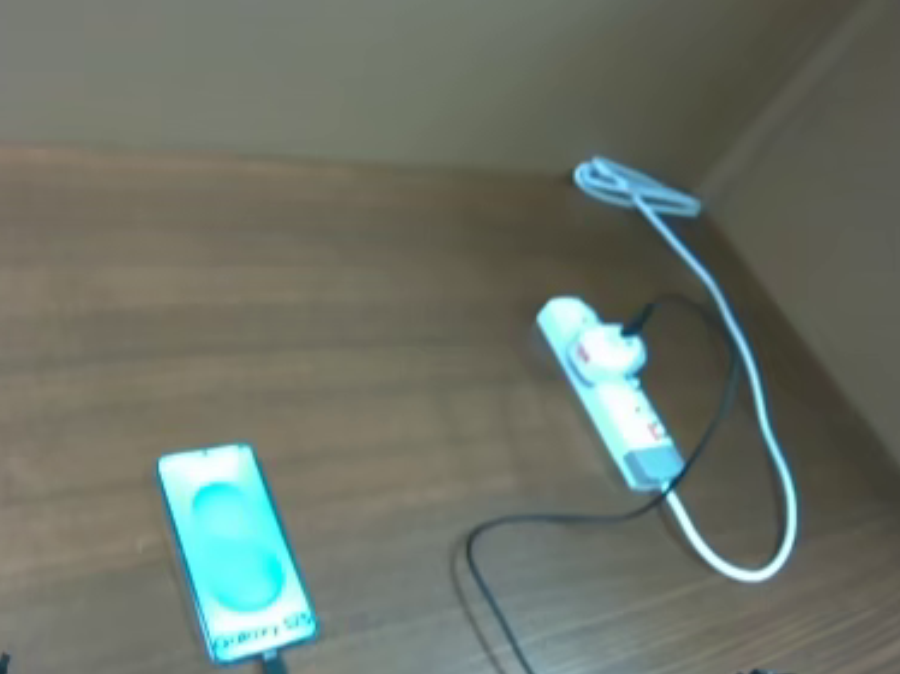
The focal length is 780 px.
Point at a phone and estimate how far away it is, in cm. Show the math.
Position in the image: (256, 617)
Endpoints: (203, 450), (266, 650)
Span in pixels = √((266 − 203)² + (650 − 450)²) = 210 px
Real span ≈ 14.1 cm
Depth = focal length × real span / span in pixels = 780 × 14.1 / 210 = 52.4 cm
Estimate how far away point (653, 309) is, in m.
0.844
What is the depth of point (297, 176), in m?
0.743
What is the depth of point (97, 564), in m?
0.468
